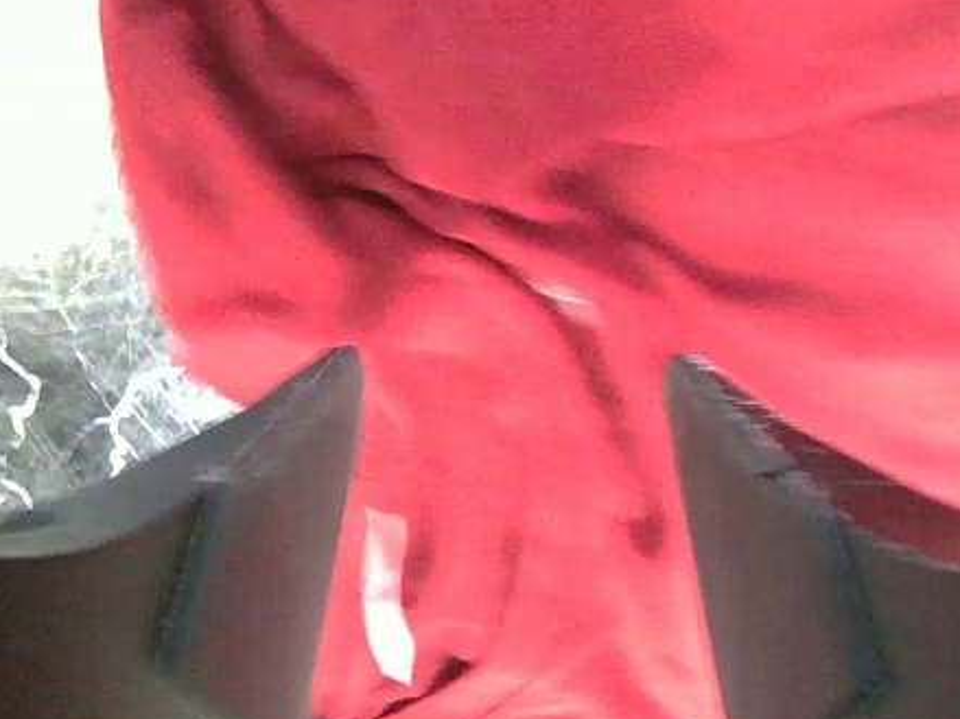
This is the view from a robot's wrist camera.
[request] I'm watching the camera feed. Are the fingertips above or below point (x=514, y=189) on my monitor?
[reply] Below.
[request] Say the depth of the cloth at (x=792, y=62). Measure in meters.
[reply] 0.177 m.
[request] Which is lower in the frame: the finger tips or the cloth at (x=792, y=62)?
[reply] The finger tips.
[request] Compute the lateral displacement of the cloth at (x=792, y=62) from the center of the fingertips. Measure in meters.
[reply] Right 0.057 m.
